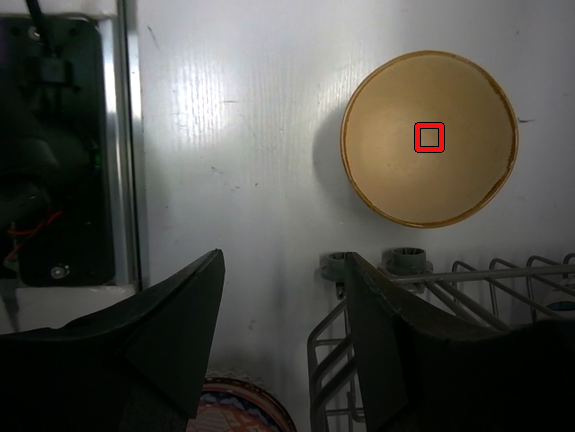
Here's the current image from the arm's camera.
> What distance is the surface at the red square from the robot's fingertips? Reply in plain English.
Distance from the claw tips to the surface at the red square is estimated at 18.2 cm.
